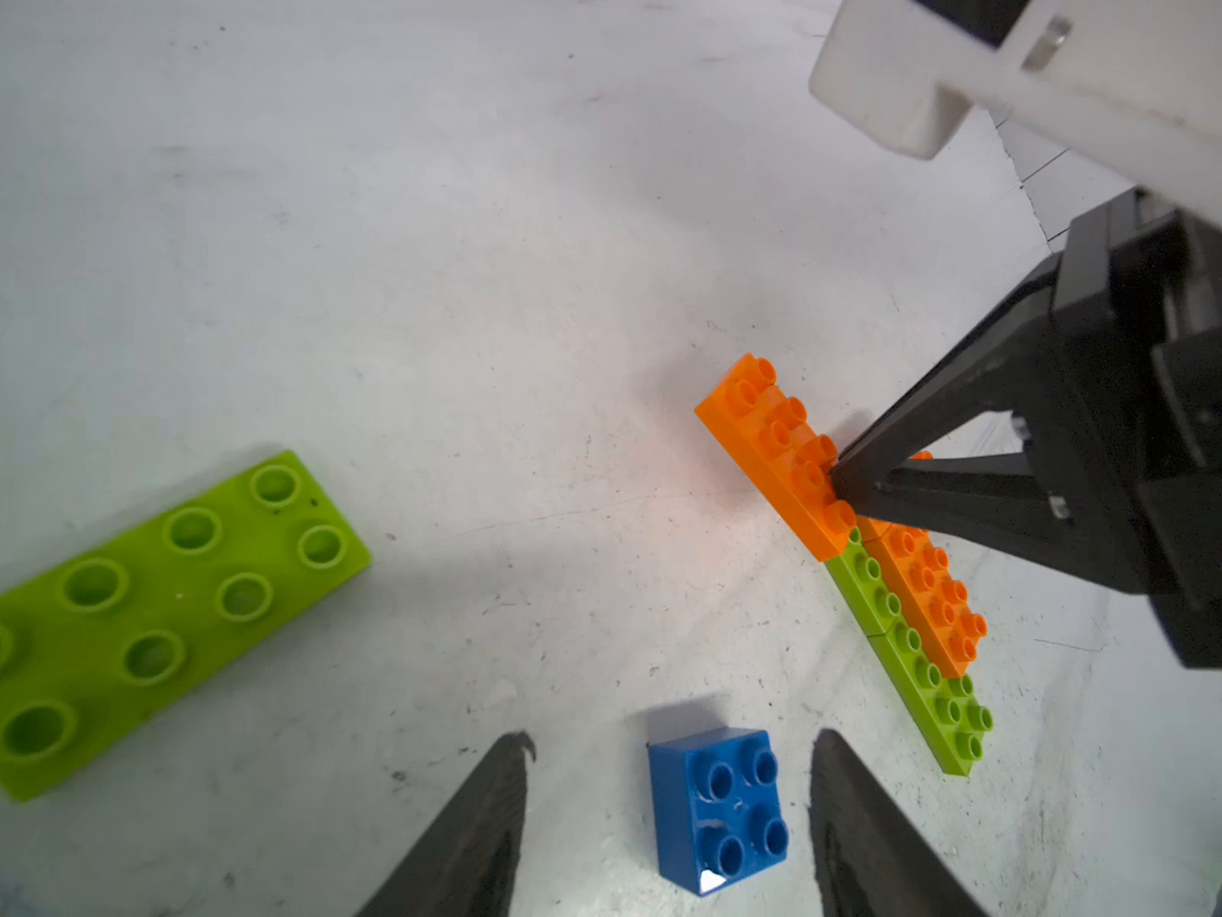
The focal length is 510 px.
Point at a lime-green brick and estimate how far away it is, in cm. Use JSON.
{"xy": [56, 666], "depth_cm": 9.0}
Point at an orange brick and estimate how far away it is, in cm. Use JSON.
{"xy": [754, 418], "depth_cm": 16.6}
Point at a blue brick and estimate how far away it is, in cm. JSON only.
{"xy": [712, 772], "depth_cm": 13.6}
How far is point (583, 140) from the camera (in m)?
0.218
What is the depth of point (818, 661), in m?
0.196
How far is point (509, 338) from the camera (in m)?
0.169
